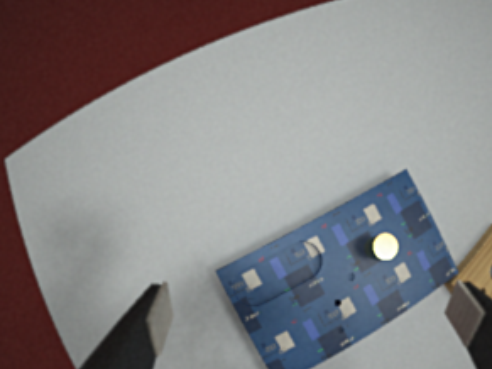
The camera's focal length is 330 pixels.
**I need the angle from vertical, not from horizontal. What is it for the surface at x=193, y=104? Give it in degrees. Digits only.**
90

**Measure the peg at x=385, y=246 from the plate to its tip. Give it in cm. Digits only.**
2.3

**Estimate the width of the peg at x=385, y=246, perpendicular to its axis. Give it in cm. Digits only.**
1.9

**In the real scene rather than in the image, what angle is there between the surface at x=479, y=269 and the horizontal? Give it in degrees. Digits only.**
1

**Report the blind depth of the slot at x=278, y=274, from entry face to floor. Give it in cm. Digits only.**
0.7

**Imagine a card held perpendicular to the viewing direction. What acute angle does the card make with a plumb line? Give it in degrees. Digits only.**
76

